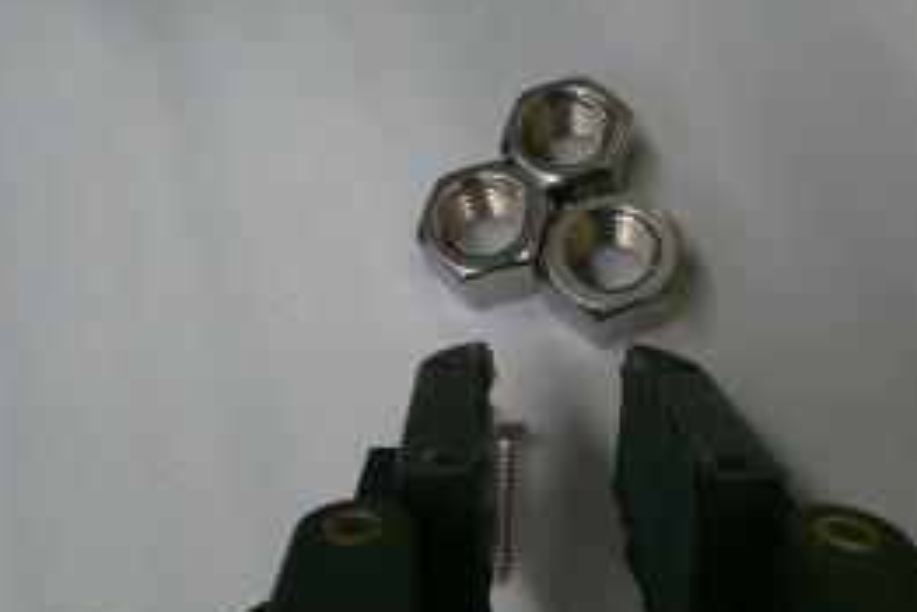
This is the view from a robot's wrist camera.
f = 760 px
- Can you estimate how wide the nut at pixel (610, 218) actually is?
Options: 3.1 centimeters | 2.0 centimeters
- 2.0 centimeters
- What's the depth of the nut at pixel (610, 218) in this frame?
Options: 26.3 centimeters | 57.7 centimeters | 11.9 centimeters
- 11.9 centimeters
